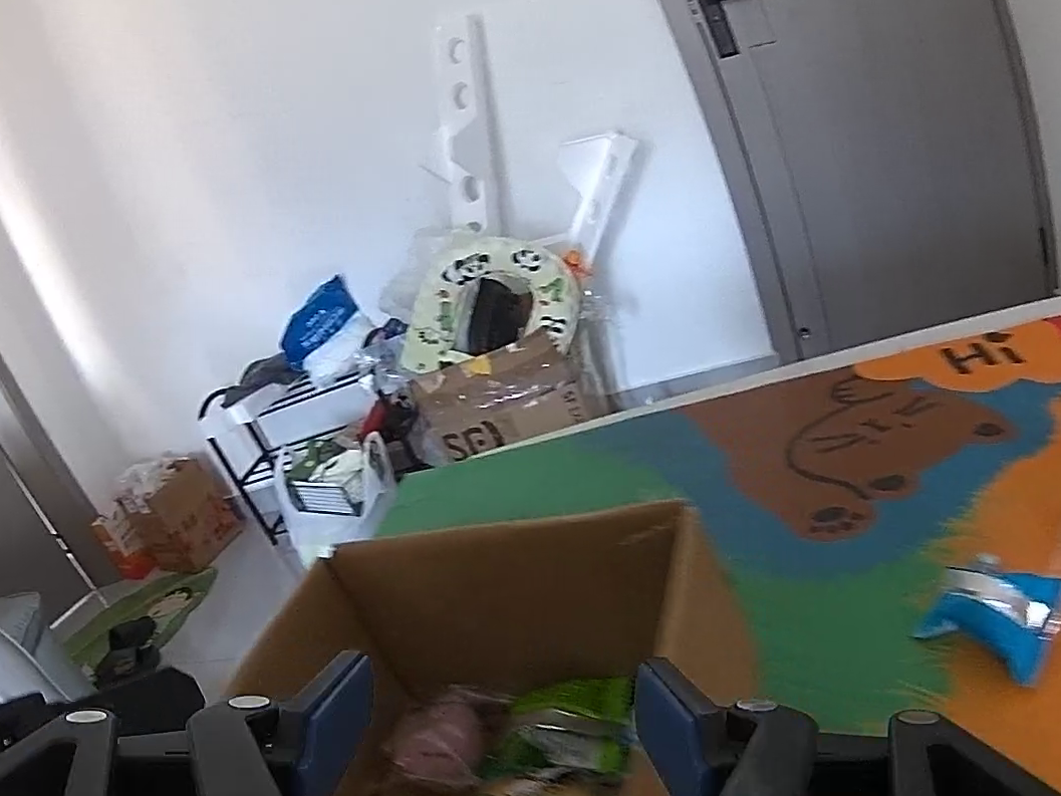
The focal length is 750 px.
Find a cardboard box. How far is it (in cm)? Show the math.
Position in the image: (490, 402)
Opposite edges: (428, 427), (581, 369)
Apparent size = sqrt((581 - 428)**2 + (427 - 369)**2) = 164 px
Real size ~ 39.5 cm
Distance = focal length * real size / apparent size = 750 * 39.5 / 164 = 180.6 cm
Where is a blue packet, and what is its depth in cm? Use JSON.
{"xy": [1004, 609], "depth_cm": 23.4}
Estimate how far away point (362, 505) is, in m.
1.807
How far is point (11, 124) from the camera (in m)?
1.861
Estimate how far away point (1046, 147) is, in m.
1.333
